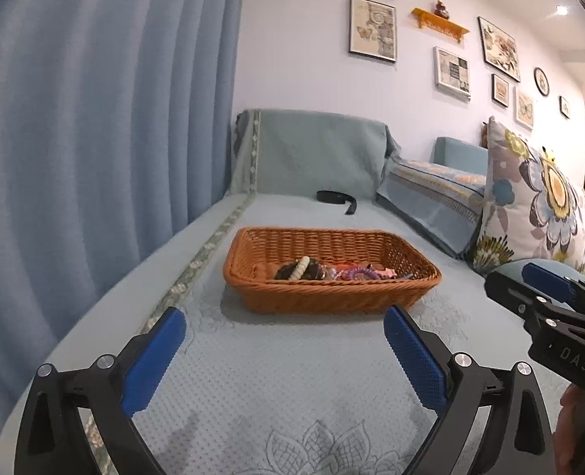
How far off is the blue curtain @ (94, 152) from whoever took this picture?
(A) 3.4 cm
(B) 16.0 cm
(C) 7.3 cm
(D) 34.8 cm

(D)

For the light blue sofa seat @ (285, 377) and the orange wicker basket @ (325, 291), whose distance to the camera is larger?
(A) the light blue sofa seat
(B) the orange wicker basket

(B)

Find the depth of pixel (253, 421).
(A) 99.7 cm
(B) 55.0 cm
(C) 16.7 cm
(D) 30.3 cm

(C)

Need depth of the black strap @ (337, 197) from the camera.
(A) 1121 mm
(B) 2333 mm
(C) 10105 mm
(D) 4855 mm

(A)

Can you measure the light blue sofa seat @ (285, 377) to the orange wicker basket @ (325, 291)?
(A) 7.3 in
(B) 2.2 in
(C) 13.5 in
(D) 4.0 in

(D)

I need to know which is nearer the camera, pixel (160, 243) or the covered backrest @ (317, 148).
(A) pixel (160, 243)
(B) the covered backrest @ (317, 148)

(A)

